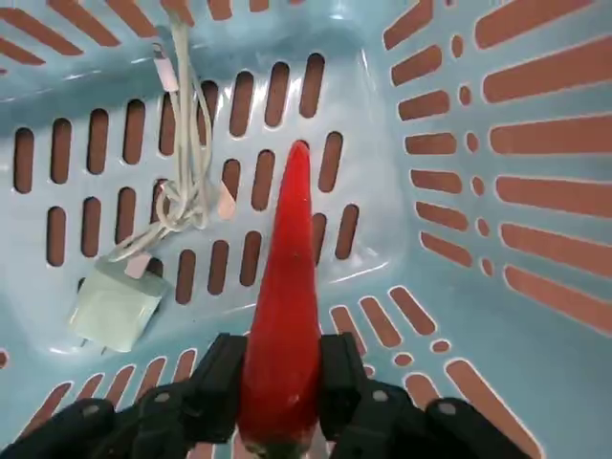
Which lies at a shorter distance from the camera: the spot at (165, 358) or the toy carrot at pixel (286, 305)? toy carrot at pixel (286, 305)
